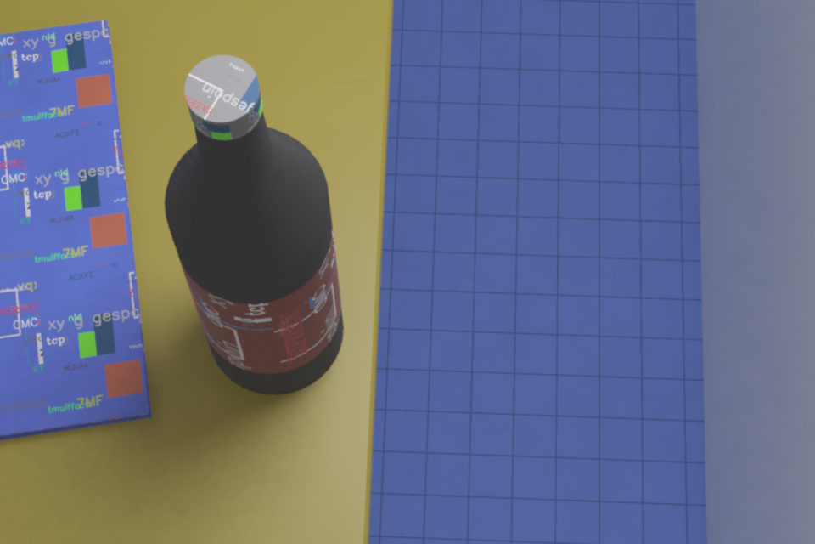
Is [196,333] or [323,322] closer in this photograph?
[323,322]

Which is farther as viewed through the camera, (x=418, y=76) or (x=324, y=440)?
(x=418, y=76)

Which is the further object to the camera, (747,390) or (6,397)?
(747,390)

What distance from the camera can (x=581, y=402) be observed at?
6.447 feet

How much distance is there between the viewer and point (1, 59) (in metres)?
1.043

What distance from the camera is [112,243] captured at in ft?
3.289

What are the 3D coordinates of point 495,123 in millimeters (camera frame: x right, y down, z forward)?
(103, -174, 2085)

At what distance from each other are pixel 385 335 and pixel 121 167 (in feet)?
3.256

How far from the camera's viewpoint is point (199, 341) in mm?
992

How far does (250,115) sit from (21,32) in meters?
0.383

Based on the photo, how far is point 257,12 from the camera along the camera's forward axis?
1.065m

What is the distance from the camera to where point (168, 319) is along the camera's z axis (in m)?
0.996

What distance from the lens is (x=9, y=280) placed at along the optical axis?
99.5cm

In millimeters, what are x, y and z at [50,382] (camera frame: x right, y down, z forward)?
(-196, 60, 974)

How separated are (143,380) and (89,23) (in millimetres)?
225

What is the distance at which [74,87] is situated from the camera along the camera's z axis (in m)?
1.037

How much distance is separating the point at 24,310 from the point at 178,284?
3.41 inches

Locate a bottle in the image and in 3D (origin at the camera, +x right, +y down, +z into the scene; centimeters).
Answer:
[255, 236], at (-6.8, -1.6, 78.9)
